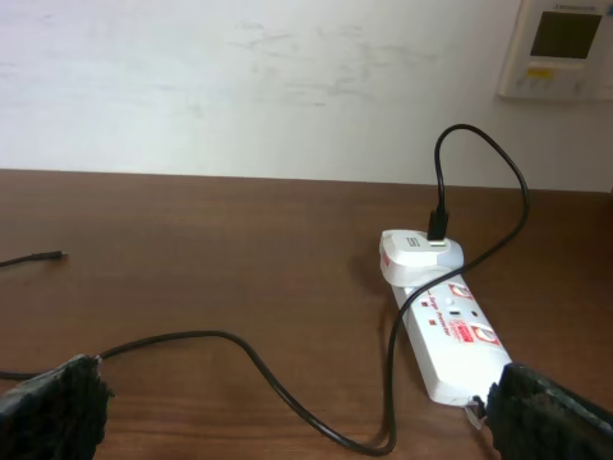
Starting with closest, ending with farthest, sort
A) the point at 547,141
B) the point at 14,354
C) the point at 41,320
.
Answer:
the point at 14,354 → the point at 41,320 → the point at 547,141

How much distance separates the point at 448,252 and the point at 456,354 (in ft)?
0.318

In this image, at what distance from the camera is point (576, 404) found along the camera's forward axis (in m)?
0.071

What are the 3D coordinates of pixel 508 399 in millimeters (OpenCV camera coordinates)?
(44, 37, 90)

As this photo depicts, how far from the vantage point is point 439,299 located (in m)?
0.355

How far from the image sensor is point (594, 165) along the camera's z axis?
644 mm

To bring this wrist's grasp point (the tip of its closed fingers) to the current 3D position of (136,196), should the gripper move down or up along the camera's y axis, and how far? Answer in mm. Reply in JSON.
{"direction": "up", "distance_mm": 79}

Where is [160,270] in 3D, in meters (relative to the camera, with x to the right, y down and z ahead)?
(-0.144, 0.040, 0.405)

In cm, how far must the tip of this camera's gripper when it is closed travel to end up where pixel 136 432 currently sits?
21.6

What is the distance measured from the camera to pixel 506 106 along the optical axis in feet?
1.929

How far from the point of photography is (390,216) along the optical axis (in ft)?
1.778

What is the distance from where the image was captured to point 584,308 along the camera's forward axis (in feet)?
1.323

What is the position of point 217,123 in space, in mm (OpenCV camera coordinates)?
(-123, -148, 573)

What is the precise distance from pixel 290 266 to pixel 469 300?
0.568ft

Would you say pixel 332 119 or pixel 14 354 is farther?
pixel 332 119

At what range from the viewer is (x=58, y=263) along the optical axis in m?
0.404

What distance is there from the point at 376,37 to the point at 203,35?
0.720 feet

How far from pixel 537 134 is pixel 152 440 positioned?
626 millimetres

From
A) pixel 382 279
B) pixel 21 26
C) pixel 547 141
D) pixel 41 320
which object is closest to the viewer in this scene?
pixel 41 320

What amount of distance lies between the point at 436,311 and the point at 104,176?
0.487 m

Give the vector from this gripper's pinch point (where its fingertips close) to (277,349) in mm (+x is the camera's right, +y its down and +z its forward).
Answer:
(-21, 60, 233)

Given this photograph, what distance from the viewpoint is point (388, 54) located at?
0.544 metres

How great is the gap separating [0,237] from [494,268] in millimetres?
535

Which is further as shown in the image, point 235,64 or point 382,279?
point 235,64

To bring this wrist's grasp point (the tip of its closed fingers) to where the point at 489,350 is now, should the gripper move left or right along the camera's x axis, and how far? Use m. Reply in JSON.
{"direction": "right", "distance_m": 0.138}

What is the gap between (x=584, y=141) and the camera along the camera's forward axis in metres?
0.623

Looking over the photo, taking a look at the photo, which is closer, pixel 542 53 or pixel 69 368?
pixel 69 368
